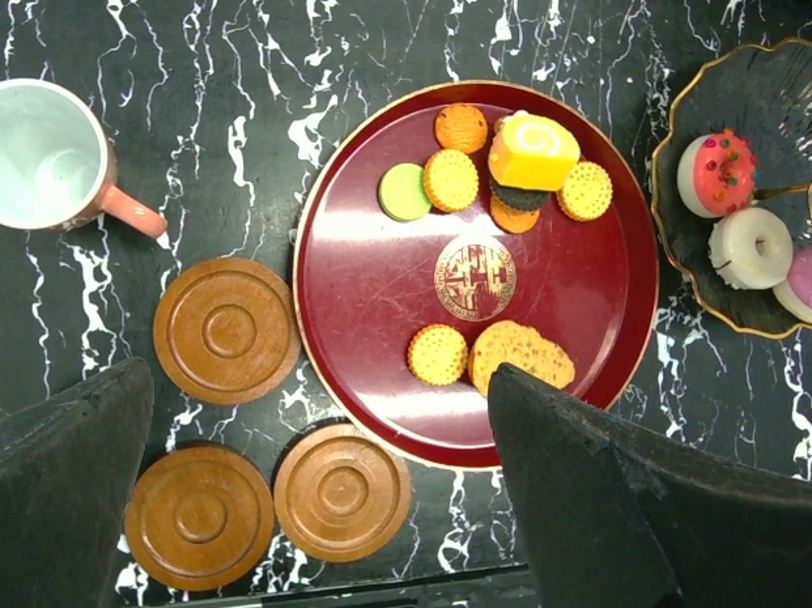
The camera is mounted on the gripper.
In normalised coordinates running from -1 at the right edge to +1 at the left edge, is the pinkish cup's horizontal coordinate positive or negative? Positive
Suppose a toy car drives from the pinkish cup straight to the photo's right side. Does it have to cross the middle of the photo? Yes
